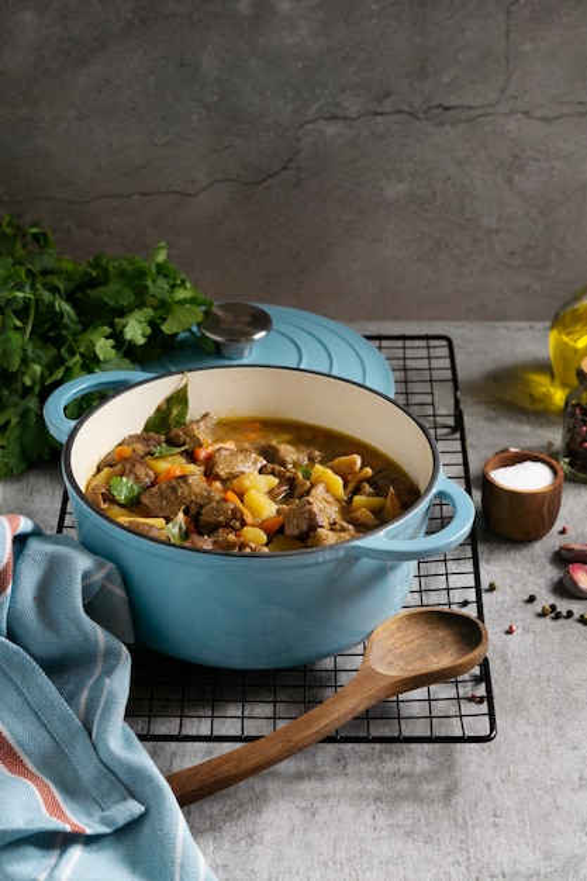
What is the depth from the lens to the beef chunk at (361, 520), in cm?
129.3
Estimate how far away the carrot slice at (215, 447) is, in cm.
135.8
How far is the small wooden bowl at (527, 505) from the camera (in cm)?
141.3
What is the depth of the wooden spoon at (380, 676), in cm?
120.5
